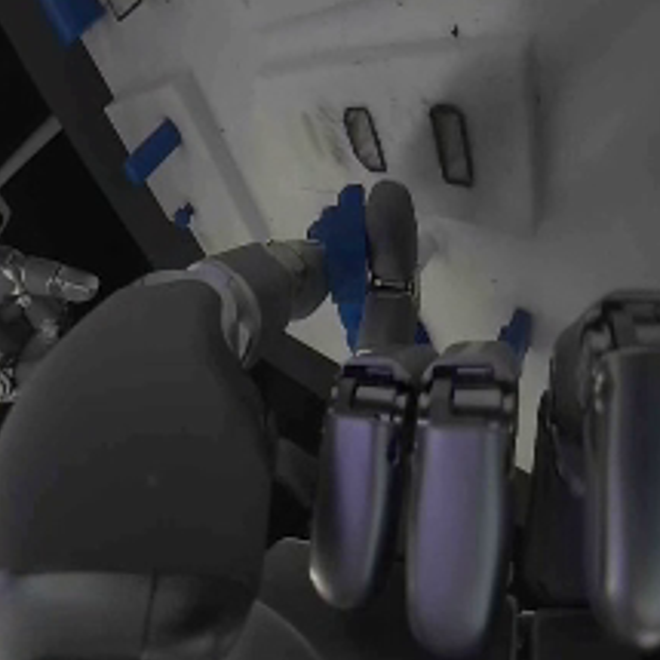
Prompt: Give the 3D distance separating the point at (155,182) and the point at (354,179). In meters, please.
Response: 0.229 m

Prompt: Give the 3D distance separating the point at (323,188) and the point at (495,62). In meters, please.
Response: 0.104 m

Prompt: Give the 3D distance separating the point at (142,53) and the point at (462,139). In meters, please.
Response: 0.216 m

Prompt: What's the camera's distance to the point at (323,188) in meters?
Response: 0.189 m

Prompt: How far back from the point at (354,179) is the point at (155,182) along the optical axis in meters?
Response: 0.158 m

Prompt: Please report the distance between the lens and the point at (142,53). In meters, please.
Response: 0.229 m

